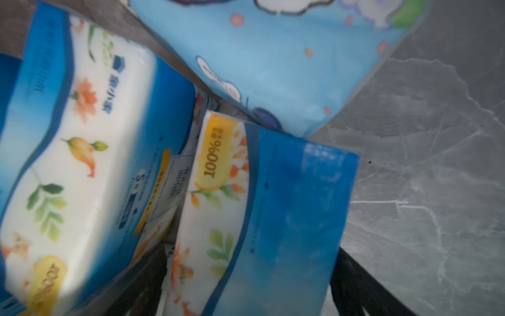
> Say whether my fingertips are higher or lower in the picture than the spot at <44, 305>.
Higher.
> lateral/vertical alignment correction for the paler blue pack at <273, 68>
Right by 8 mm, up by 85 mm.
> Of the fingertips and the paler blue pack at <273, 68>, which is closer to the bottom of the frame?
The fingertips.
